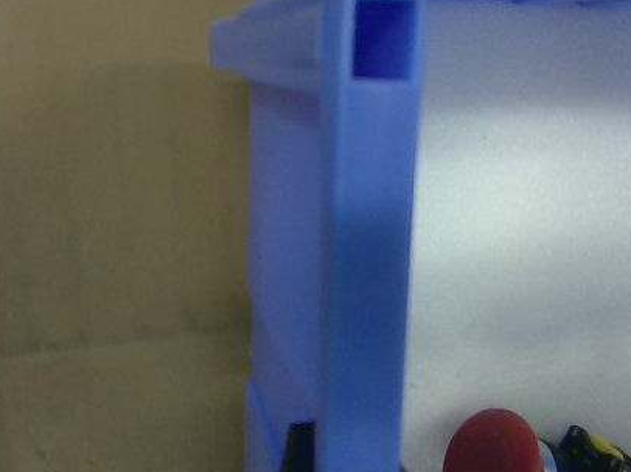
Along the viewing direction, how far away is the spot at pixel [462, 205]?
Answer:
Somewhere near 22.5 cm.
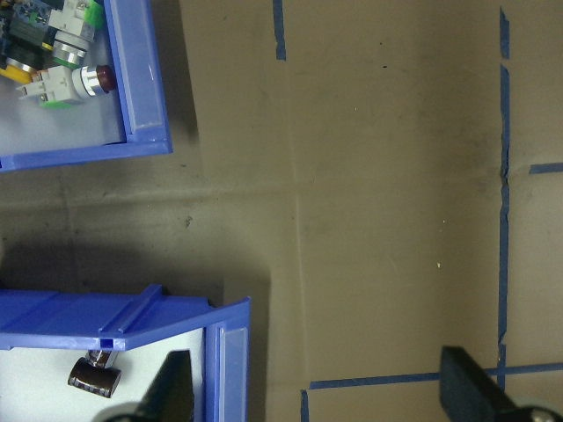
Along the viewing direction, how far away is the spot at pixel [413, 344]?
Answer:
Somewhere near 47.7 cm.
